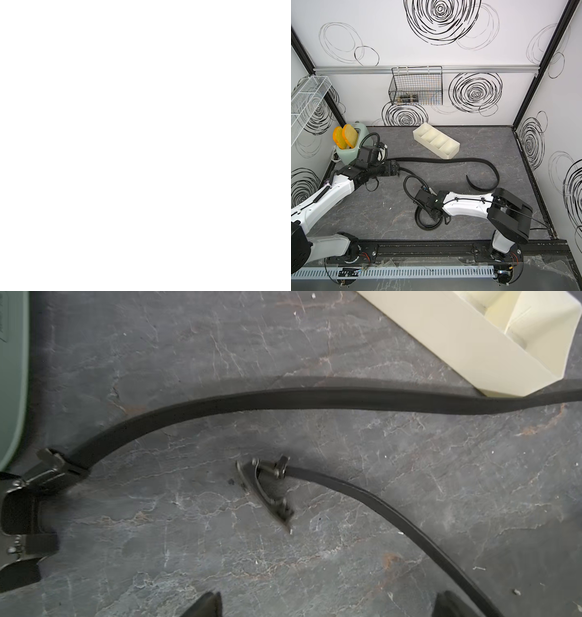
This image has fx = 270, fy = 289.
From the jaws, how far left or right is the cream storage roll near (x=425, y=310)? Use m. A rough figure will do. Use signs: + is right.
0.11

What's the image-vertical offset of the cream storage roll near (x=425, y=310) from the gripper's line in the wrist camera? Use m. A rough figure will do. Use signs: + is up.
0.08

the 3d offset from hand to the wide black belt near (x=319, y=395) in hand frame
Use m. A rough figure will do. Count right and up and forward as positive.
-0.01, 0.01, 0.20

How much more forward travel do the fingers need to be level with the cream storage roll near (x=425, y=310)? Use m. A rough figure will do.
0.26

